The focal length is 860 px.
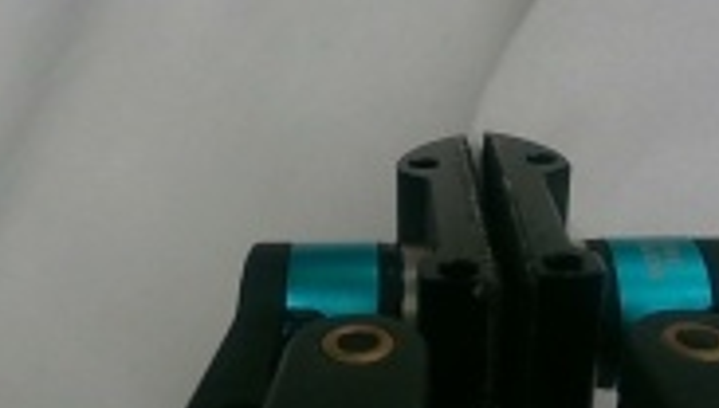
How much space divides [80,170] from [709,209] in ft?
0.319

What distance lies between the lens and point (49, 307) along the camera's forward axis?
122mm

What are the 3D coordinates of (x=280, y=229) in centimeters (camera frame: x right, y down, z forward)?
(-1.2, 0.4, 12.9)

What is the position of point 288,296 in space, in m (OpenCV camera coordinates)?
(-0.007, 0.009, 0.086)

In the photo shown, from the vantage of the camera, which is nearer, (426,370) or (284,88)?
(426,370)

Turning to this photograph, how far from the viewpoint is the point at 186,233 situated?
0.128m

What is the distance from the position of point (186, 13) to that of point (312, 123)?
0.035 m

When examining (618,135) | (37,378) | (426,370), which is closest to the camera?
(426,370)

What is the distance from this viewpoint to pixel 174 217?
0.426ft

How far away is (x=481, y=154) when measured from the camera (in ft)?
0.413

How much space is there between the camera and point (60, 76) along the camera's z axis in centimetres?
14.7

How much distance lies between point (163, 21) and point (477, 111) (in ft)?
0.194

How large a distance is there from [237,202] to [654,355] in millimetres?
77

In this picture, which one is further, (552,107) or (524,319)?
(552,107)

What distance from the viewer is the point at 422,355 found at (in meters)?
0.070

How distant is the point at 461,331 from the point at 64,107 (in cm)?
9.1

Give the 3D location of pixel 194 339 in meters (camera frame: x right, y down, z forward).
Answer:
(-0.023, 0.019, 0.120)

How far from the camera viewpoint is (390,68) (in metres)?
0.147

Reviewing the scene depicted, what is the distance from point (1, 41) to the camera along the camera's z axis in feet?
0.497

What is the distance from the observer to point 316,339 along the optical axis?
7.3 cm

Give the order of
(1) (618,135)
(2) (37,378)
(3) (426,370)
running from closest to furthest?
(3) (426,370) < (2) (37,378) < (1) (618,135)
